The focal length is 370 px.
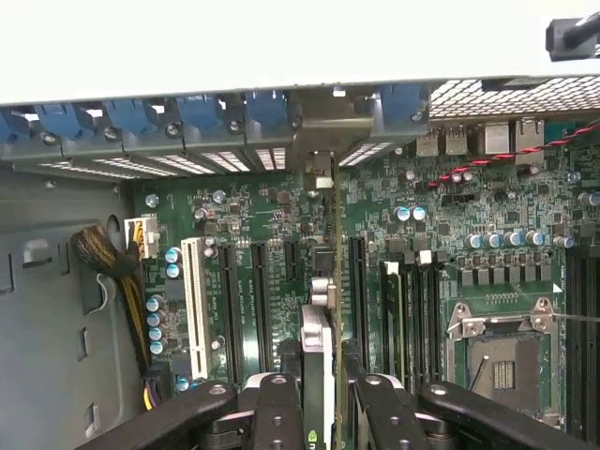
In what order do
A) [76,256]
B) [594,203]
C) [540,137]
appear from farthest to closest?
[594,203] → [540,137] → [76,256]

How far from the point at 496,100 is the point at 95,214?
0.21 m

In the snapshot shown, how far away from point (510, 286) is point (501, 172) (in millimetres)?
75

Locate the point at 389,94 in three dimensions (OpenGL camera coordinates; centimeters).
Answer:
(2.7, 4.0, -11.0)

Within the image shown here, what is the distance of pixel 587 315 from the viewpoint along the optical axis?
237 millimetres

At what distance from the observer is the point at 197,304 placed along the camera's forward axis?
0.22 metres

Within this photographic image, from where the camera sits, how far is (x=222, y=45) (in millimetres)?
80

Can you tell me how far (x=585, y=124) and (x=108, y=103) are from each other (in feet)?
0.84

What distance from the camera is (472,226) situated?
0.24 meters

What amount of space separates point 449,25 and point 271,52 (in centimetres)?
4.0

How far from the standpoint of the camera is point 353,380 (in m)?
0.11

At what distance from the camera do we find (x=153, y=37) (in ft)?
0.26

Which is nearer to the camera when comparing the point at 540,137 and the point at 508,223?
the point at 540,137

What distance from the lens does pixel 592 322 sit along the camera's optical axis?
242mm

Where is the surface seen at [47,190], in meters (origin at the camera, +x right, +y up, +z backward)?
(-0.107, 0.017, -0.155)

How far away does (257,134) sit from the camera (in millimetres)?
123

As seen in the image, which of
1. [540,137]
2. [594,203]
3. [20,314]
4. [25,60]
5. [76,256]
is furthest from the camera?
[594,203]

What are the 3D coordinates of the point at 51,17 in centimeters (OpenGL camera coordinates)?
(-5.3, 4.5, -7.8)

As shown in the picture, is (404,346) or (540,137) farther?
(404,346)

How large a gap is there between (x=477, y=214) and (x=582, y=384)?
0.14m

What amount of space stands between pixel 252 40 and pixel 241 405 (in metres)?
0.09

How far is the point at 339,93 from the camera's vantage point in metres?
0.12

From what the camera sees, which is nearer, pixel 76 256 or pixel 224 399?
pixel 224 399
